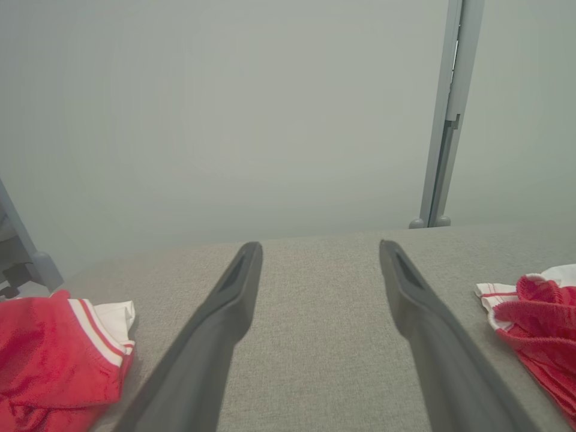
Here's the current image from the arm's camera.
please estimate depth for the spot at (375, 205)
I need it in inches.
29.3
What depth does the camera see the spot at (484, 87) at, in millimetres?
618
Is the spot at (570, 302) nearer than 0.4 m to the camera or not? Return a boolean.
true
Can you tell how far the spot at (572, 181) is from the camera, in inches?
27.5
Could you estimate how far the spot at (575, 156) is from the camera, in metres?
0.669
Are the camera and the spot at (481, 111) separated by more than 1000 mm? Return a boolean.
false
